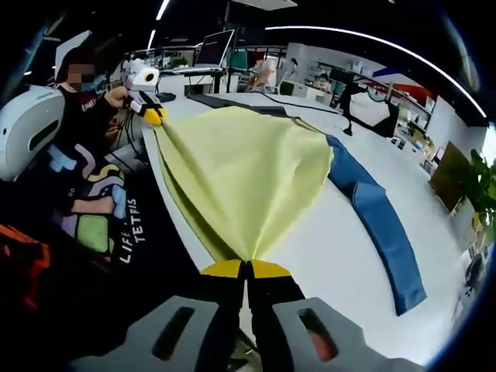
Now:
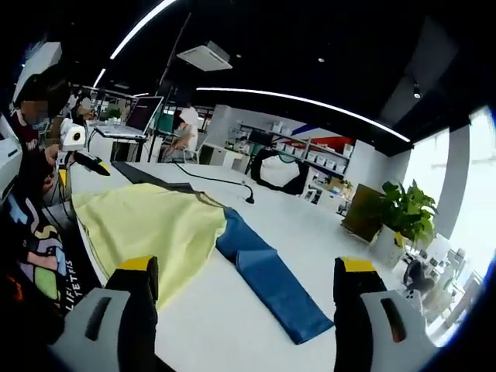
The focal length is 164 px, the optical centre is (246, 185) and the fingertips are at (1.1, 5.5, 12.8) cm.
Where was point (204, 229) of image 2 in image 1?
[311, 153]
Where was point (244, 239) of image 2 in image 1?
[353, 171]
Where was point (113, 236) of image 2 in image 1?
[198, 160]
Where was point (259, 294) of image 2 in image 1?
[374, 238]
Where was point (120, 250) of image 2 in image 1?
[208, 176]
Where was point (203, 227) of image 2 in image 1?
[309, 151]
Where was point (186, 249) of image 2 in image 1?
[295, 172]
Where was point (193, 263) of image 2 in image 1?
[305, 191]
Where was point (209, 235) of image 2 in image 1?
[321, 159]
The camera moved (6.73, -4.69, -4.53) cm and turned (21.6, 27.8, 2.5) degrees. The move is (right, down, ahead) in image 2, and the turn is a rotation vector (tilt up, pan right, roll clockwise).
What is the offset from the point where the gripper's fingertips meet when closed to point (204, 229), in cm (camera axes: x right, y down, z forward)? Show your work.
In image 1: (311, 153)
Lens distortion: too large to triangulate
Depth ≈ 35.7 cm
Right of the camera ≈ -9.4 cm
Down from the camera ≈ 10.1 cm
From the fingertips = (right, down, depth) - fingertips = (-9.4, 10.1, 35.7) - (1.1, 5.5, 12.8) = (-10.5, 4.6, 22.9) cm
Between the fingers? no
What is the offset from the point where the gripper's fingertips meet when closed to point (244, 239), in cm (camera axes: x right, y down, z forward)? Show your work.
In image 1: (353, 171)
Lens distortion: too large to triangulate
Depth ≈ 37.5 cm
Right of the camera ≈ -0.4 cm
Down from the camera ≈ 12.9 cm
From the fingertips = (right, down, depth) - fingertips = (-0.4, 12.9, 37.5) - (1.1, 5.5, 12.8) = (-1.5, 7.4, 24.7) cm
Between the fingers? no
